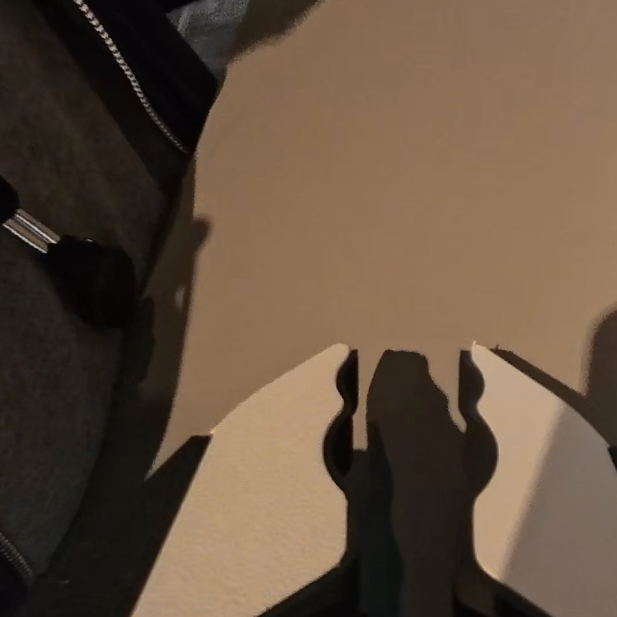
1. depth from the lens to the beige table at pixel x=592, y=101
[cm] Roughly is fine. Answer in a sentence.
The range from the camera to the beige table at pixel x=592, y=101 is 16 cm.
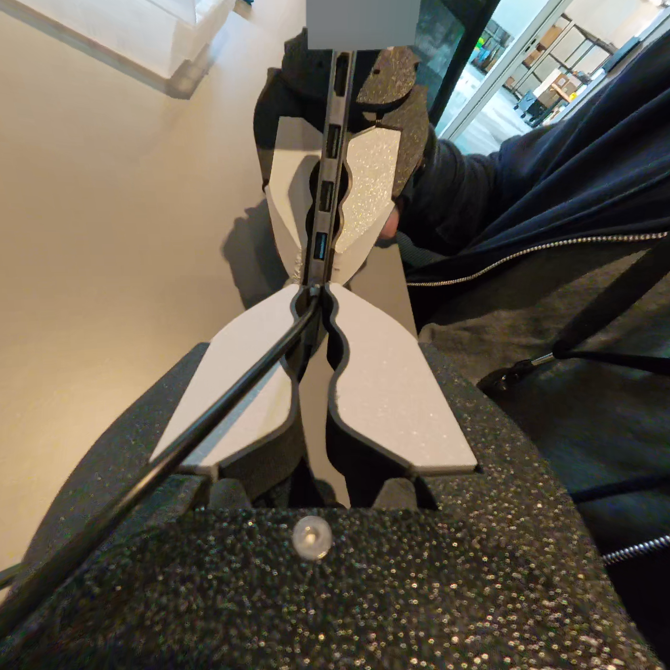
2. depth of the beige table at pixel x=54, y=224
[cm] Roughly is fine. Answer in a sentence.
The range from the camera to the beige table at pixel x=54, y=224 is 16 cm.
